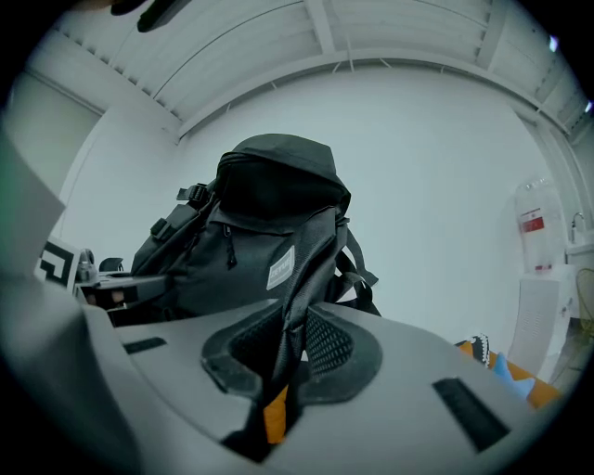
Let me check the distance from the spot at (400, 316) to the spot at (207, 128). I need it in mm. 2235
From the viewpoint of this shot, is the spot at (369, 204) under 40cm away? No.
